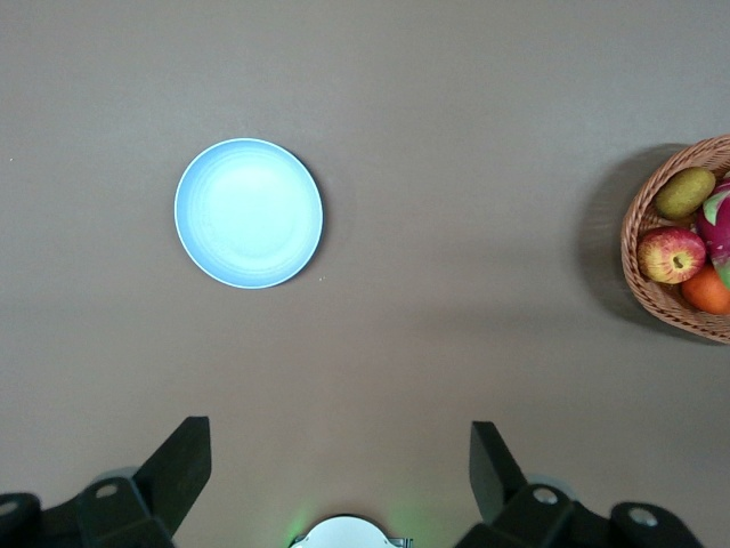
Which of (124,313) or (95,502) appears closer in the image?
(95,502)

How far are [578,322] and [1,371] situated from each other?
0.870m

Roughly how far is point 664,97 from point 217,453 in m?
0.818

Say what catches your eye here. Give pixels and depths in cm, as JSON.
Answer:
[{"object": "basket", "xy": [639, 287], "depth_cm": 56.3}, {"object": "light blue plate", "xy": [249, 212], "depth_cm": 60.9}, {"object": "red apple", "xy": [672, 255], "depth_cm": 53.9}]

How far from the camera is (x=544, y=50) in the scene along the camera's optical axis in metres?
0.564

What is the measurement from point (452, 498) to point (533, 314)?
32.3 centimetres

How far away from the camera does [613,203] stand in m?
0.602

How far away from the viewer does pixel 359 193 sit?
605mm

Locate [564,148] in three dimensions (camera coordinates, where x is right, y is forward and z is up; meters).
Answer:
(0.262, 0.589, 0.174)

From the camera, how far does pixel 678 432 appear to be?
2.198 ft

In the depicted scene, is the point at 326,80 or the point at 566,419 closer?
the point at 326,80

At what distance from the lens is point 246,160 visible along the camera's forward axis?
59.1cm

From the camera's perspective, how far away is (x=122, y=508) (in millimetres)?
97

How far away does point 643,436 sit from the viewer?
2.207 feet

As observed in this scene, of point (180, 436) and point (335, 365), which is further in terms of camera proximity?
point (335, 365)

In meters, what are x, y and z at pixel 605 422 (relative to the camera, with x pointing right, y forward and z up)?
(0.361, 0.669, -0.220)

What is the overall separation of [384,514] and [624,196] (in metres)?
0.599

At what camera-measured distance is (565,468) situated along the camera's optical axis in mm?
687
